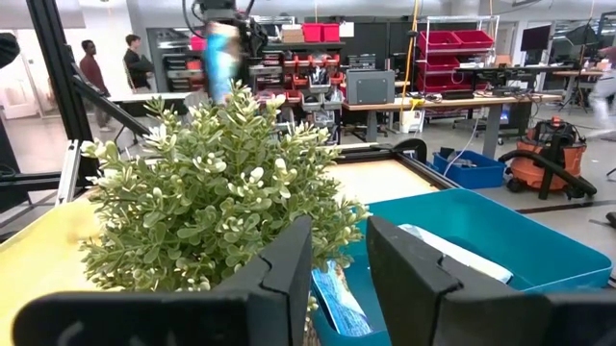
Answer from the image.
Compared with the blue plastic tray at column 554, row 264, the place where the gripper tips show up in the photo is higher.
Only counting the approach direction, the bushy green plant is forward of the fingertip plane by 5.6 centimeters.
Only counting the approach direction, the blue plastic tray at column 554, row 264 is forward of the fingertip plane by 16.1 centimeters.
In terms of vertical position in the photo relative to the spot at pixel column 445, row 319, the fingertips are further up.
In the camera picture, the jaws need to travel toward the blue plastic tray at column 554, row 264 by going down.
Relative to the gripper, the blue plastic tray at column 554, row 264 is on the right.
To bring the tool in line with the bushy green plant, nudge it left.
